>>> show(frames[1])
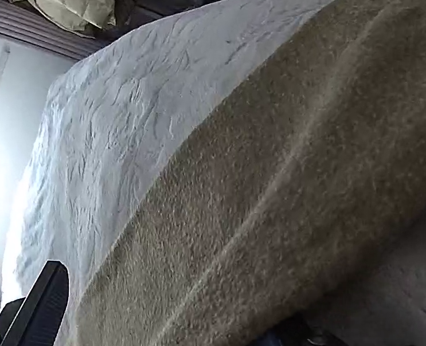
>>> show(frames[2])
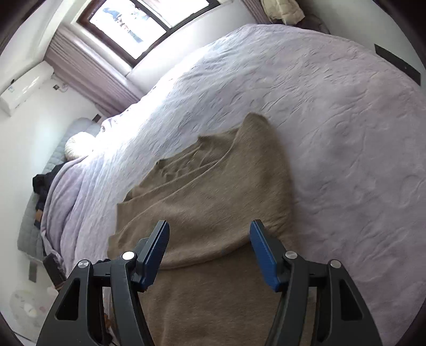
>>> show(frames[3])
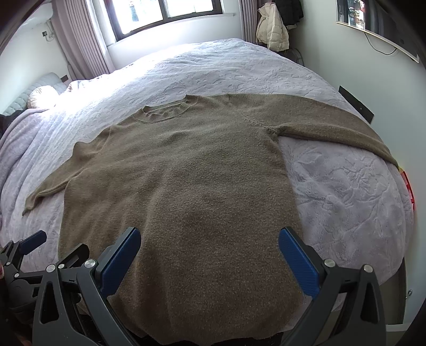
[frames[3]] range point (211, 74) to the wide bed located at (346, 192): 49.3 cm
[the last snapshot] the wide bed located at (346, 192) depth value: 15.9 cm
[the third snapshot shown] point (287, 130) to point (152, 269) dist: 27.0 cm
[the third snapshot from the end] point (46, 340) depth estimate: 8.1 cm
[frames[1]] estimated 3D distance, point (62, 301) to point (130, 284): 9.6 cm
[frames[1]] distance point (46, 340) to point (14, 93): 196.5 cm
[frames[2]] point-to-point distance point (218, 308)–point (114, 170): 71.5 cm
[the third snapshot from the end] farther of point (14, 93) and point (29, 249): Point (14, 93)
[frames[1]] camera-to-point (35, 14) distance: 154.1 cm
